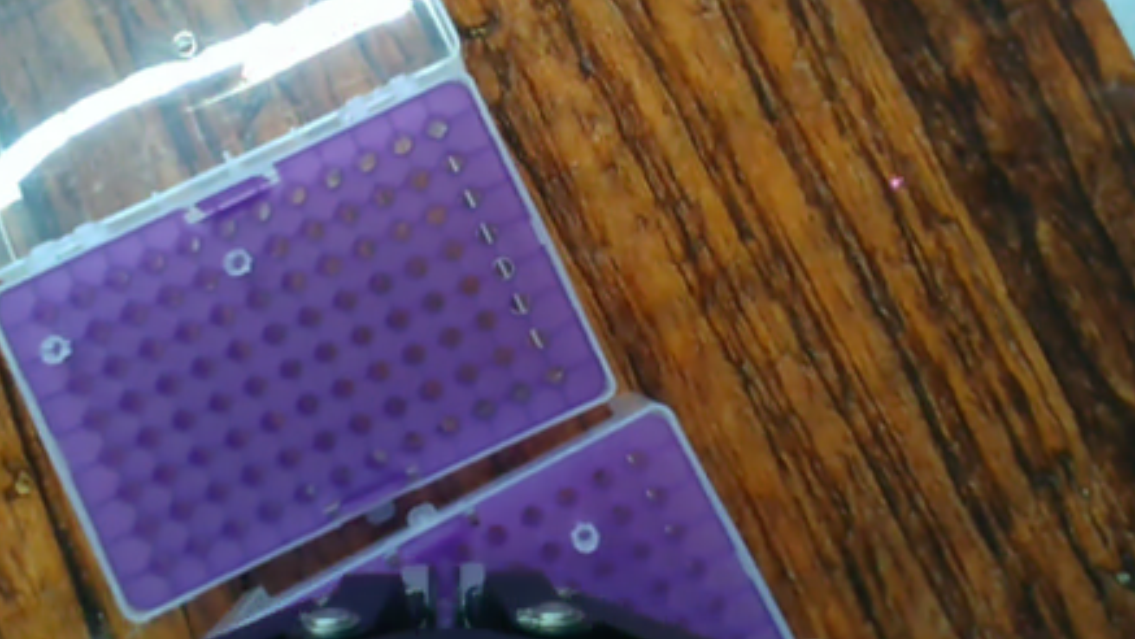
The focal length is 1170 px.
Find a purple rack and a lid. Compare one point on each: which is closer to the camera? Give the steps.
Purple rack: at (310, 341), depth ≈ 26.5 cm
Lid: at (149, 24), depth ≈ 31.1 cm
Comparison: 26.5 < 31.1
Closer to the camera: purple rack
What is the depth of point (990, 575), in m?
0.305
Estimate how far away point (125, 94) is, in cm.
31.1
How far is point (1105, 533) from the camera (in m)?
0.305
